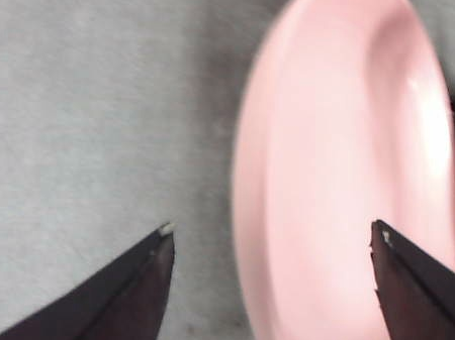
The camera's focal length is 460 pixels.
Within 2cm, is the end effector aimed at the pink plate near (344, 141)?
No
